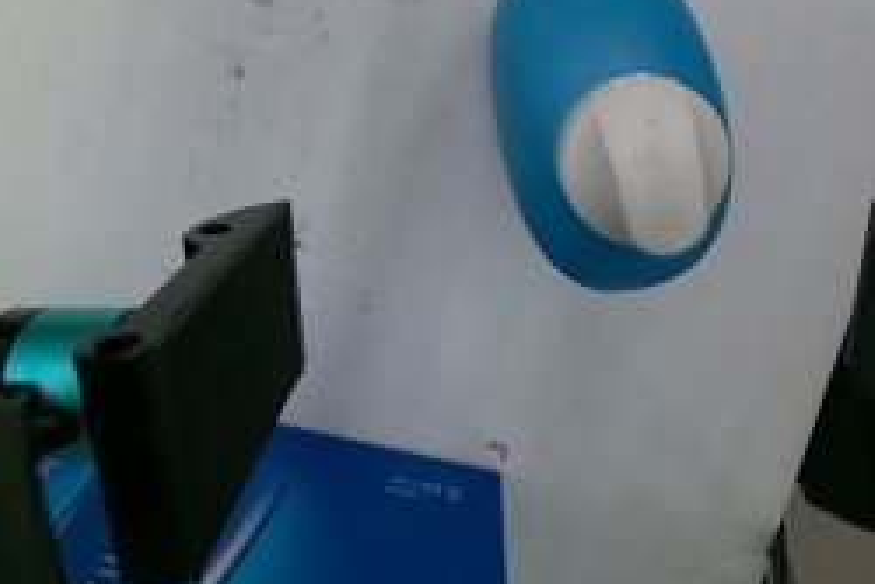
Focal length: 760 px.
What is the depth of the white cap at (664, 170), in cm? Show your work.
Actual size ≈ 3.4 cm
Endpoints: (564, 125), (723, 198)
Size in pixels = √((723 − 564)² + (198 − 125)²) = 175 px
Distance = focal length × actual size / size in pixels = 760 × 3.4 / 175 = 14.8 cm
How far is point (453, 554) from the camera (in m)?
0.29
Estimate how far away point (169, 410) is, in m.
0.07
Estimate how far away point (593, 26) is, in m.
0.16
